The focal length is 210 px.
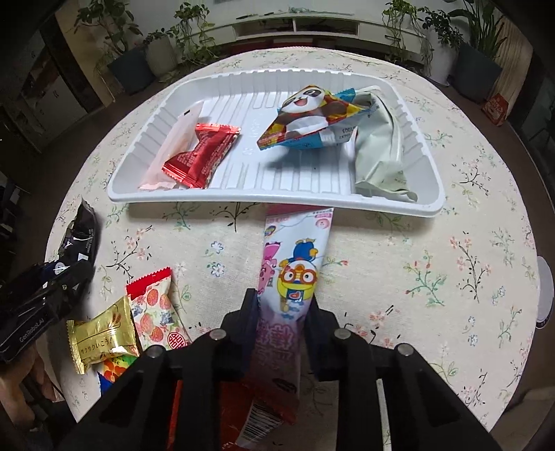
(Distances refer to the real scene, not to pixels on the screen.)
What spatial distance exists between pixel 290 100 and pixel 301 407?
7.74 inches

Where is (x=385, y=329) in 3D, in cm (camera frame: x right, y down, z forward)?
(6.1, 5.1, 10.3)

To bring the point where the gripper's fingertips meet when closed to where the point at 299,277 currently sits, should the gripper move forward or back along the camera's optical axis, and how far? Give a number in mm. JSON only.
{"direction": "back", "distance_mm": 22}

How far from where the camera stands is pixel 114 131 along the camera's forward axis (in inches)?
10.17

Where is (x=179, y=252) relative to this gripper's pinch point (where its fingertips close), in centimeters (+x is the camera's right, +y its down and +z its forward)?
(-7.0, -2.8, 0.8)

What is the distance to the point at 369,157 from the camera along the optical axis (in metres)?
0.117

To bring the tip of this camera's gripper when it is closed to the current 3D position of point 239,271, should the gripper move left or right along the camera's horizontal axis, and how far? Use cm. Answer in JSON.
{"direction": "left", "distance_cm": 2.5}

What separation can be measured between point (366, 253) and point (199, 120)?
214 millimetres

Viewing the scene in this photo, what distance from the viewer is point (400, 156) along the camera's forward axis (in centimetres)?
11.0

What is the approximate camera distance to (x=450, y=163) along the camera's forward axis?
0.476 feet

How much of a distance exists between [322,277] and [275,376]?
61mm

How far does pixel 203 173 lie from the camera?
153mm

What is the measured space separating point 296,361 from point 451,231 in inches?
5.54

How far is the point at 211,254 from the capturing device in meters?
0.132

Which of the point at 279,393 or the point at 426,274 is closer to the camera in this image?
the point at 279,393

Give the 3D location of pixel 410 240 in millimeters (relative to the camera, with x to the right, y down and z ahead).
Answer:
(88, 0, 123)

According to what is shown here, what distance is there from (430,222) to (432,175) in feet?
0.111

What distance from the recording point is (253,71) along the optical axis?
0.191 meters

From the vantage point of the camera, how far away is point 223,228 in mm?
139

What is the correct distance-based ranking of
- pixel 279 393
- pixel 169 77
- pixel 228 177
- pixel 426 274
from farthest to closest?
pixel 169 77 → pixel 228 177 → pixel 426 274 → pixel 279 393

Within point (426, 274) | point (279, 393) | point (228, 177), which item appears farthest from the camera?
point (228, 177)

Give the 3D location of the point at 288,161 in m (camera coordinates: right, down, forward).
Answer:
(0.008, -0.061, 0.159)

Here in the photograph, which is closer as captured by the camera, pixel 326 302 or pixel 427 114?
pixel 326 302

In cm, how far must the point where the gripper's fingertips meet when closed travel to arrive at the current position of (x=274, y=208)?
5.6

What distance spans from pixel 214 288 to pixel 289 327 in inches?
2.07

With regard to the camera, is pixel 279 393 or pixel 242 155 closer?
pixel 279 393

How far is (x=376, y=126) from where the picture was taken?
12.6 centimetres
